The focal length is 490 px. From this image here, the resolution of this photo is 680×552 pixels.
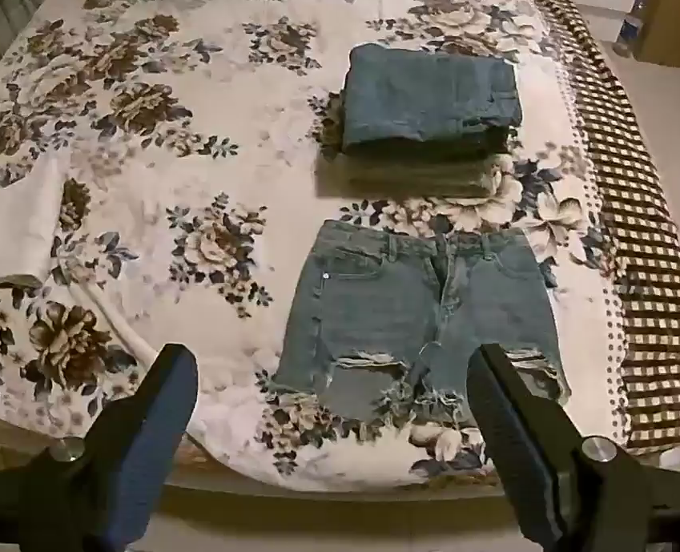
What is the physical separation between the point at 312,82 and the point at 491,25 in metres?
0.536

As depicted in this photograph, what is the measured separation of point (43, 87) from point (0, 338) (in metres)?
0.690

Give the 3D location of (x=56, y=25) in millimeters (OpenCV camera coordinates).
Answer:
(-883, -750, 1189)

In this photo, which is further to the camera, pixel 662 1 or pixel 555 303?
pixel 662 1

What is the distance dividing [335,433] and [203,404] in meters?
0.211

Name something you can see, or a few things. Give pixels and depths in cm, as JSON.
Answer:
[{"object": "floral bed", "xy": [183, 126], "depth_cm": 97.6}, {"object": "white folded cloth", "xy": [6, 231], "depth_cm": 81.9}, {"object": "checkered sheet", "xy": [639, 239], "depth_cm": 82.7}]

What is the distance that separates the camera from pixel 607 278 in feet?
2.614

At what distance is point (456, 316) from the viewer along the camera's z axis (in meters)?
0.775

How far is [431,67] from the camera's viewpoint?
0.805 m

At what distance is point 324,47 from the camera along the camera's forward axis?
3.582 feet

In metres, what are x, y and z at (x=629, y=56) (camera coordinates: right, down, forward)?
(1.382, -0.992, 1.862)

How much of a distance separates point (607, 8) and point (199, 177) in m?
1.839

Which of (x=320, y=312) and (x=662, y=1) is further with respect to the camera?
(x=662, y=1)

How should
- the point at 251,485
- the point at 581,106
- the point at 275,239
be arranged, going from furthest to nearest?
the point at 581,106
the point at 275,239
the point at 251,485

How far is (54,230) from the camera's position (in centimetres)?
84.7

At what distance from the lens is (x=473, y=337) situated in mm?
764

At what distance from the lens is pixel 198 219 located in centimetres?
87.3

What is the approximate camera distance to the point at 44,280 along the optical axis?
80.4cm
